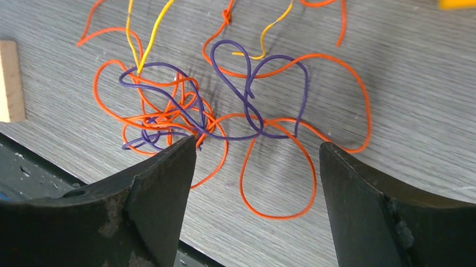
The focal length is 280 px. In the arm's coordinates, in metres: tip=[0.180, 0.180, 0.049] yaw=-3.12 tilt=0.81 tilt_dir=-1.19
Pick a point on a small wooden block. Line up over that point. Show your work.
Small wooden block: at (7, 107)
Spot straight below the gripper: (276, 133)
Error right in the picture ≈ -0.254 m
Error up in the picture ≈ 0.008 m
Picture right, in the arm's axes = (cos(yaw), sin(yaw)) = (cos(-3.12), sin(-3.12)) = (-1.000, -0.022)
Picture up, in the arm's axes = (-sin(yaw), cos(yaw)) = (0.022, -1.000)
Move = error right × picture right + error up × picture up = -0.254 × (-1.000, -0.022) + 0.008 × (0.022, -1.000) = (0.254, -0.002) m
Goal = tip + move = (0.180, 0.180) + (0.254, -0.002) = (0.434, 0.178) m
Length of the move = √(0.254² + (-0.002)²) = 0.254 m
Already lined up (within 0.02 m)? 0.254 ≥ 0.02, so no
